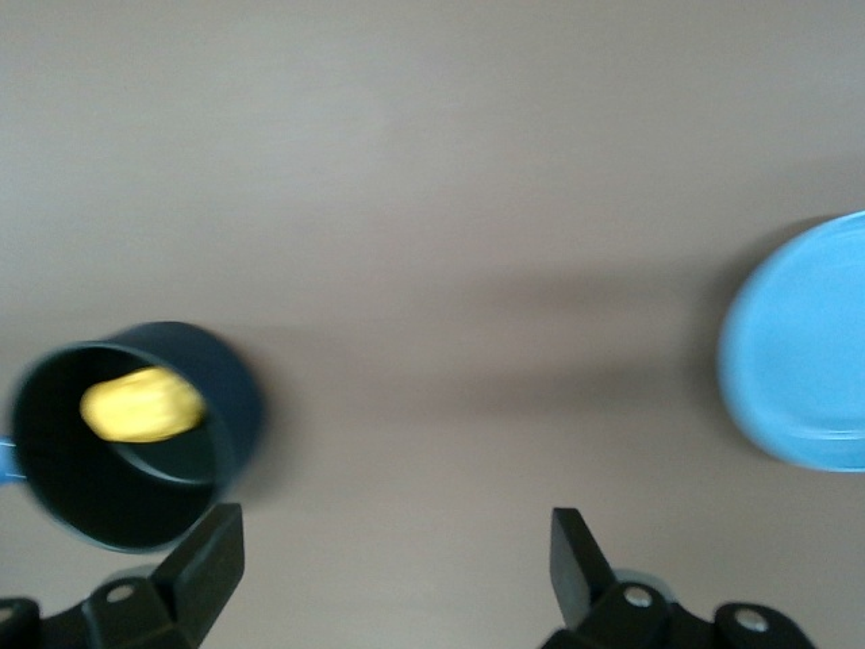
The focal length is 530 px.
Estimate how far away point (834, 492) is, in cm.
41.8
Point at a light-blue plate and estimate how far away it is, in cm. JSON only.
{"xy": [791, 345], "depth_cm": 38.8}
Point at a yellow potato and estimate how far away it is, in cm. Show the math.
Pixel: (145, 406)
Endpoints: (131, 374), (153, 441)
Size in the image = √((153 - 131)² + (441 - 374)²) = 71 px
Actual size ≈ 5.5 cm
Distance = focal length · actual size / size in the image = 530 · 5.5 / 71 = 41.1 cm
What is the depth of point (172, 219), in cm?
41.7
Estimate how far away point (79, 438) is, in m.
0.418
